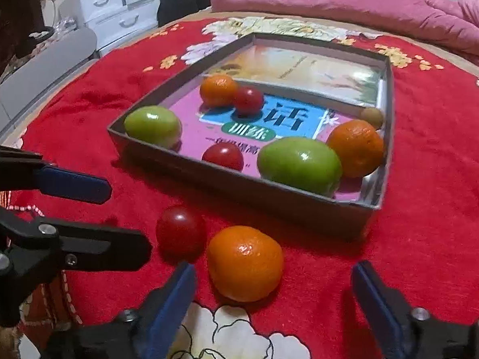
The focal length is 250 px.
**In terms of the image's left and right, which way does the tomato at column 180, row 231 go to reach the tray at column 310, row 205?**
right

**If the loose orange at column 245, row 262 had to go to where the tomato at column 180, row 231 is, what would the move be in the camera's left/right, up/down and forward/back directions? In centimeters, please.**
left 4.2 cm / up 1.2 cm / forward 2.2 cm

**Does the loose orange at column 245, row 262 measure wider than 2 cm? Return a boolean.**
true

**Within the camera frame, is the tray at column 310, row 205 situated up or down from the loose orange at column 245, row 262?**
up

